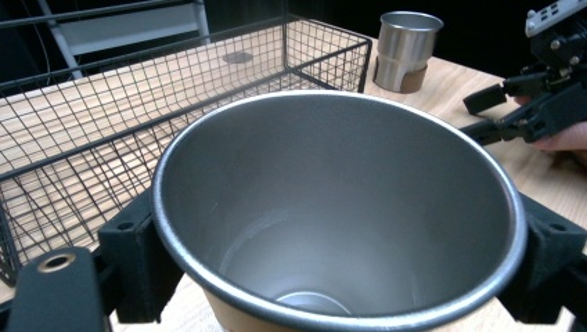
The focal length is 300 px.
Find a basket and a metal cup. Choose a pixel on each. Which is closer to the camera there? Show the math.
Basket: at (90, 127), depth ≈ 33.3 cm
Metal cup: at (396, 78), depth ≈ 39.5 cm
Comparison: 33.3 < 39.5
Closer to the camera: basket
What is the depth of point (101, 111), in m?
0.359
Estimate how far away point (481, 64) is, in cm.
111.0
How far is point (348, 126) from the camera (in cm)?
9.6
